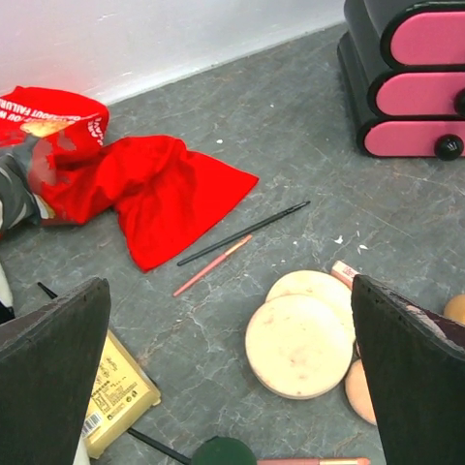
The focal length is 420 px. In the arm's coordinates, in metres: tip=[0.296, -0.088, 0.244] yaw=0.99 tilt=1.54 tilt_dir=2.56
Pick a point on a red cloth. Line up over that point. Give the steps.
Red cloth: at (171, 189)
Spot straight below the gripper: (253, 436)
Error right in the image ≈ -0.084 m
Error up in the image ≈ 0.259 m
Image right, in the arm's axes = (cos(yaw), sin(yaw)) = (cos(0.99), sin(0.99)) = (0.549, 0.836)
Image up, in the arm's axes = (-sin(yaw), cos(yaw)) = (-0.836, 0.549)
Move = error right * image right + error up * image up = -0.084 * (0.549, 0.836) + 0.259 * (-0.836, 0.549) = (-0.263, 0.072) m
Goal = tip + move = (0.296, -0.088) + (-0.263, 0.072) = (0.033, -0.016) m
Length of the move = sqrt((-0.263)^2 + 0.072^2) = 0.273 m
Lined up already (within 0.02 m)? 0.273 >= 0.02, so no
